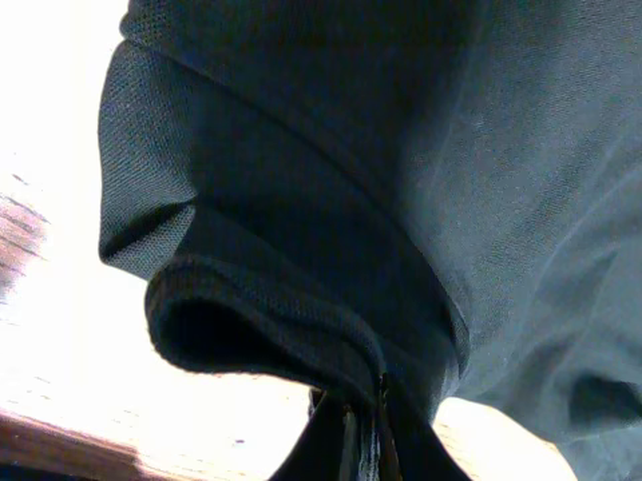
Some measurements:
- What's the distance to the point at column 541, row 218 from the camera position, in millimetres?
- About 171 mm from the camera.
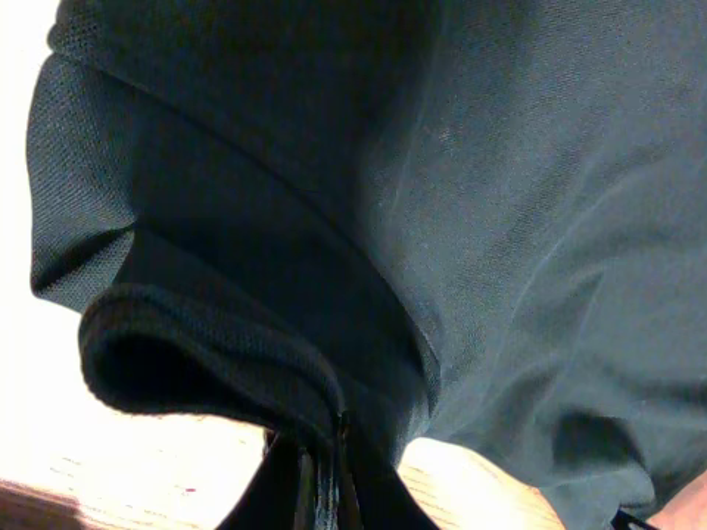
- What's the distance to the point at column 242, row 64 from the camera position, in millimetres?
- About 116 mm from the camera.
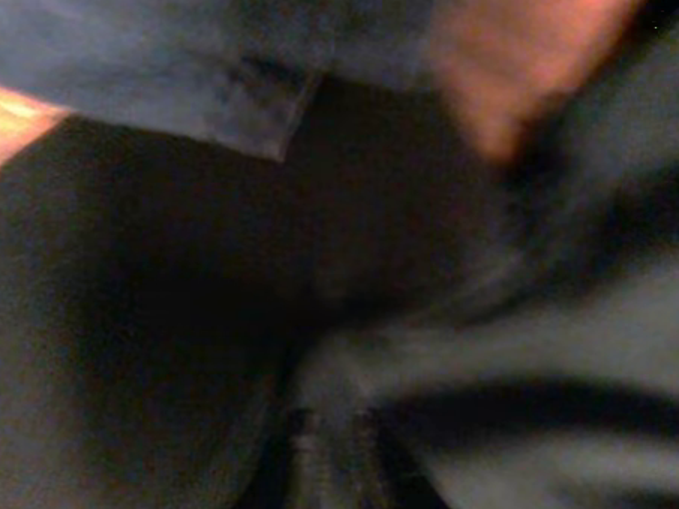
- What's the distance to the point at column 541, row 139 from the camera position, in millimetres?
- About 145 mm from the camera.
